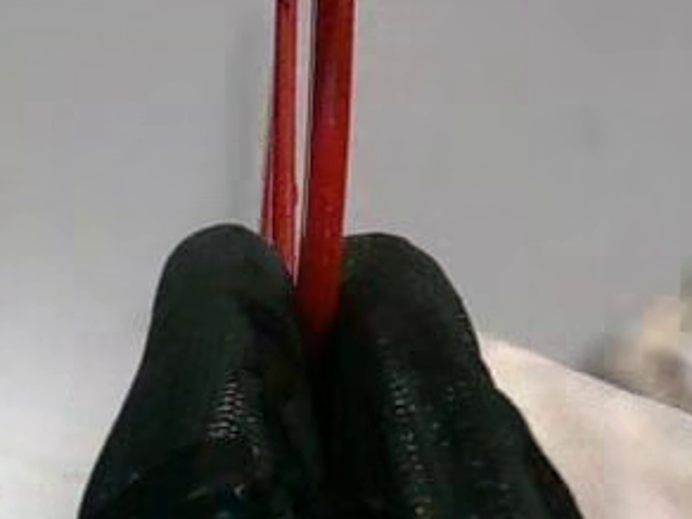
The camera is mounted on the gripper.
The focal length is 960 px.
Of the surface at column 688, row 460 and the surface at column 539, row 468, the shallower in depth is the surface at column 539, row 468.
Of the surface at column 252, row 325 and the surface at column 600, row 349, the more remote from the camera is the surface at column 600, row 349.
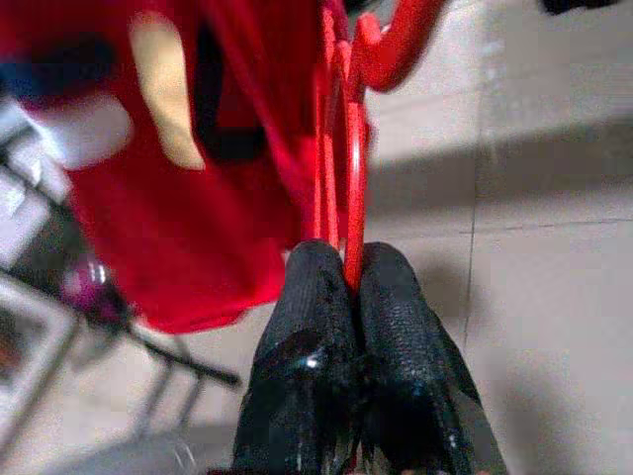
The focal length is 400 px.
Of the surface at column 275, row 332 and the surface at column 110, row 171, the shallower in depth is the surface at column 275, row 332.
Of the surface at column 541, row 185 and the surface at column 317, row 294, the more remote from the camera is the surface at column 541, row 185.
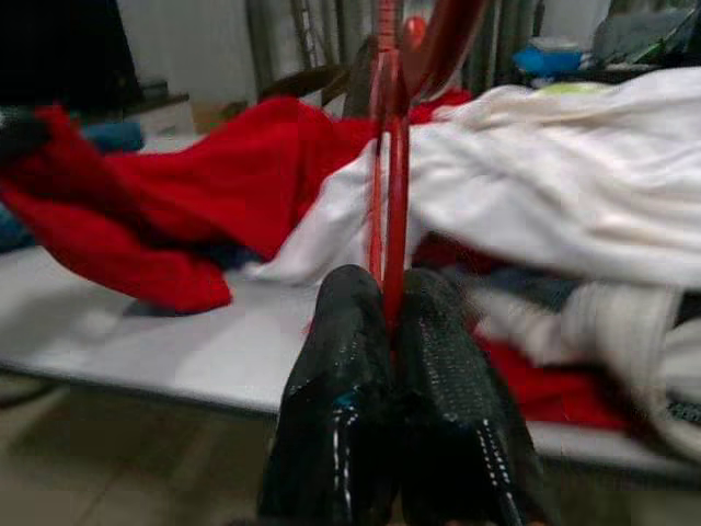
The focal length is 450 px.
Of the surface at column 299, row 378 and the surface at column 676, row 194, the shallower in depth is the surface at column 299, row 378.
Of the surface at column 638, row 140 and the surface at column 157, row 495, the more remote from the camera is the surface at column 157, row 495.
